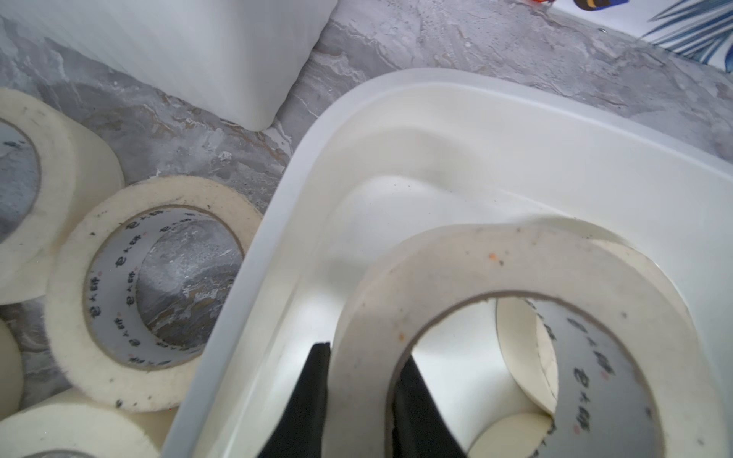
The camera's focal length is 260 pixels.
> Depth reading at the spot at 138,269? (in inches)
6.6
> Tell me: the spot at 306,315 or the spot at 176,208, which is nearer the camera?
spot at 176,208
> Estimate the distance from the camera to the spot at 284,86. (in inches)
7.3
